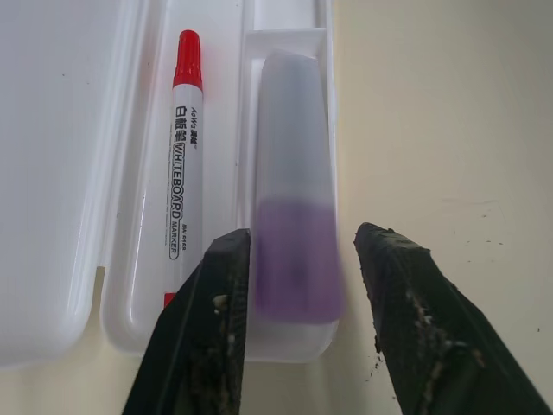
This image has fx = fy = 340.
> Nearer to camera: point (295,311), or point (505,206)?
point (295,311)
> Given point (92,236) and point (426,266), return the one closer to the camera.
point (426,266)
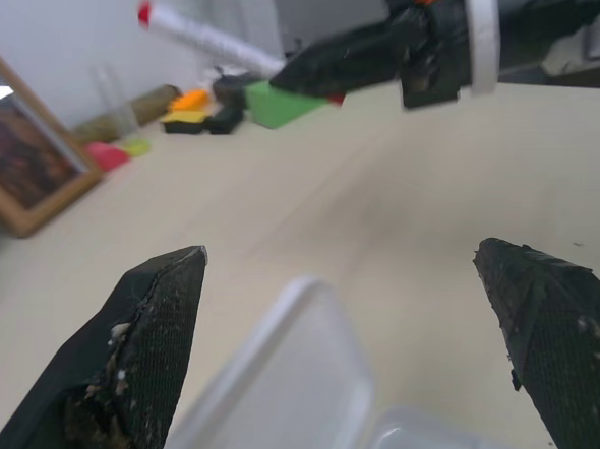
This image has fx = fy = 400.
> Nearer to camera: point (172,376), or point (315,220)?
point (172,376)
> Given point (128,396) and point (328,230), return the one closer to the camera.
point (128,396)
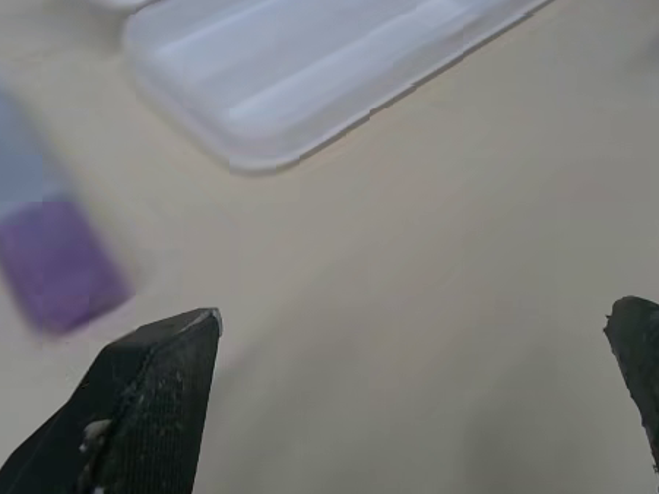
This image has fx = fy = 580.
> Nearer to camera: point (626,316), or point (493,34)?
point (626,316)
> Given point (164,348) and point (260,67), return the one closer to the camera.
point (164,348)
